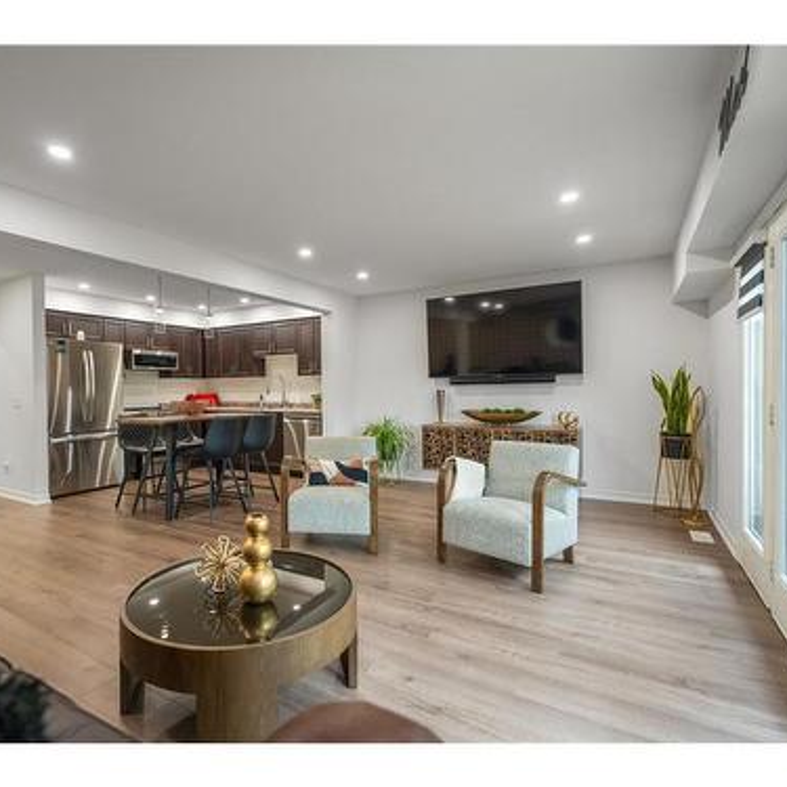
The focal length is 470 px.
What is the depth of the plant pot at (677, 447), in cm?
401.6
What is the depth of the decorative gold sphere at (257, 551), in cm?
180.6
